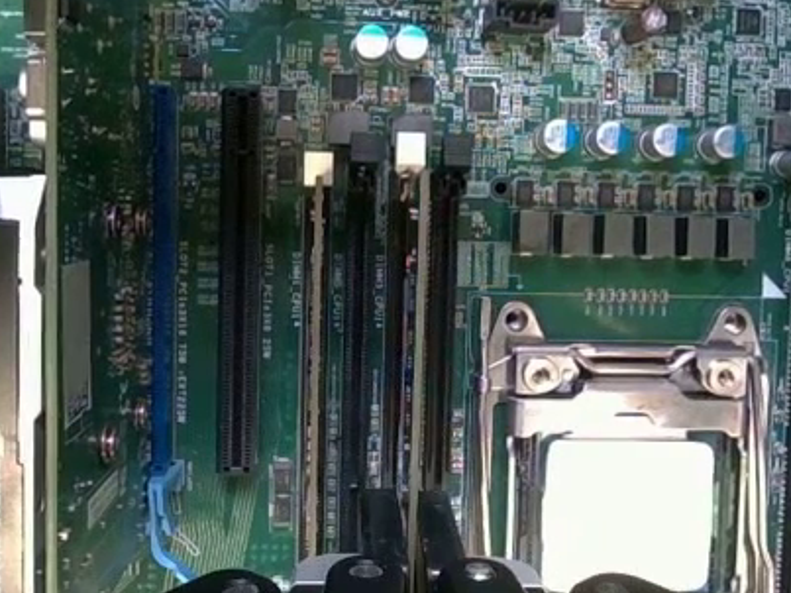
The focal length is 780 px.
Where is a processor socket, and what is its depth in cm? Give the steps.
Pixel: (623, 464)
Opposite edges: (508, 461), (765, 463)
Size in pixels = √((765 - 508)² + (463 - 461)²) = 257 px
Actual size ≈ 6.7 cm
Distance = focal length · actual size / size in pixels = 780 · 6.7 / 257 = 20.3 cm
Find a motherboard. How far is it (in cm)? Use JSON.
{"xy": [309, 53], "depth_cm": 18.6}
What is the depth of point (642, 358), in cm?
19.0
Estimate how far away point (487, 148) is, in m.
0.19
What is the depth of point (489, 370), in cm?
18.9
